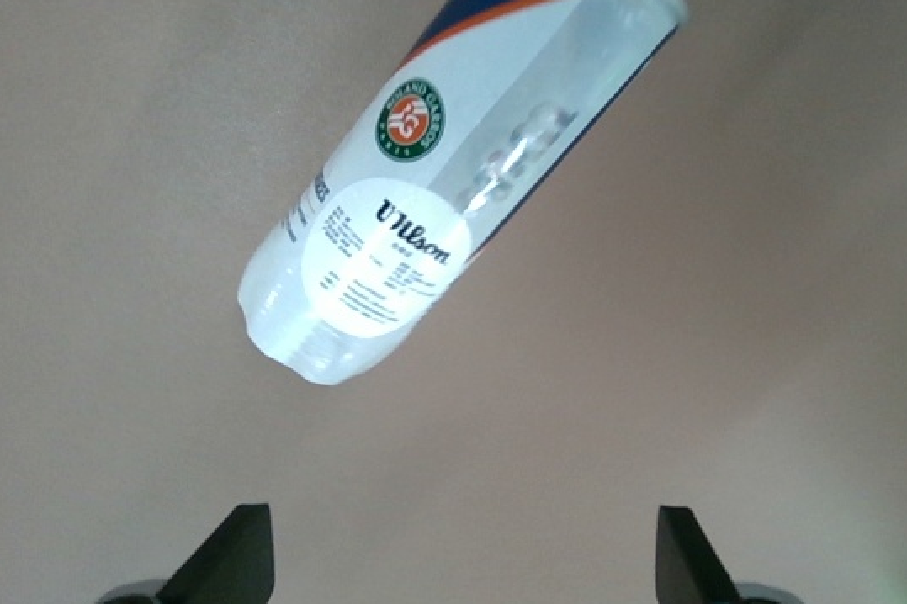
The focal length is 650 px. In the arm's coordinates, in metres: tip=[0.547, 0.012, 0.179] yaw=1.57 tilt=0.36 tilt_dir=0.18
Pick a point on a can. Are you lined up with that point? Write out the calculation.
Can: at (458, 140)
Going straight down, the gripper lands at: (458, 265)
Error right in the image ≈ 0.004 m
Error up in the image ≈ 0.078 m
Image right, in the arm's axes = (cos(yaw), sin(yaw)) = (cos(1.57), sin(1.57)) = (0.001, 1.000)
Image up, in the arm's axes = (-sin(yaw), cos(yaw)) = (-1.000, 0.001)
Move = error right × image right + error up × image up = 0.004 × (0.001, 1.000) + 0.078 × (-1.000, 0.001) = (-0.078, 0.004) m
Goal = tip + move = (0.547, 0.012) + (-0.078, 0.004) = (0.469, 0.016) m
Distance to move = √((-0.078)² + 0.004²) = 0.078 m
Lined up (within 0.02 m)? 0.078 ≥ 0.02, so no
